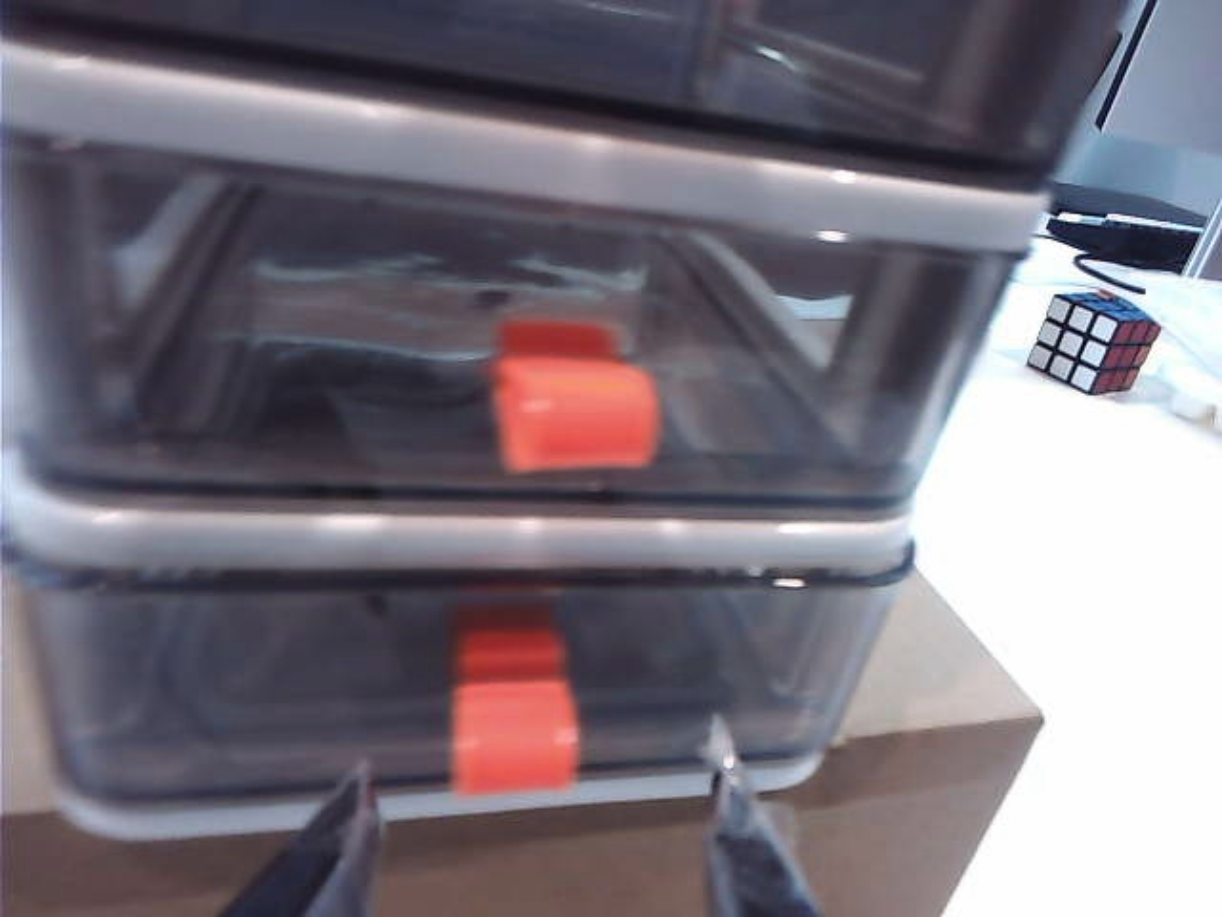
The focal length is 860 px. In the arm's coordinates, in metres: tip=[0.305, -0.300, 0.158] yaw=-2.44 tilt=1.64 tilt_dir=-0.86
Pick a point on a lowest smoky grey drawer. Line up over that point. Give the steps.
Lowest smoky grey drawer: at (251, 669)
Going straight down, the gripper lands: below the picture
Offset right in the picture ~ -0.045 m
Offset up in the picture ~ 0.034 m
Picture right, in the arm's axes = (cos(yaw), sin(yaw)) = (cos(-2.44), sin(-2.44)) = (-0.764, -0.645)
Picture up, in the arm's axes = (-sin(yaw), cos(yaw)) = (0.645, -0.764)
Move = offset right * picture right + offset up * picture up = -0.045 * (-0.764, -0.645) + 0.034 * (0.645, -0.764) = (0.056, 0.003) m
Goal = tip + move = (0.305, -0.300) + (0.056, 0.003) = (0.361, -0.297) m
Length of the move = sqrt(0.056**2 + 0.003**2) = 0.056 m
Already lined up (within 0.02 m)? 0.056 >= 0.02, so no
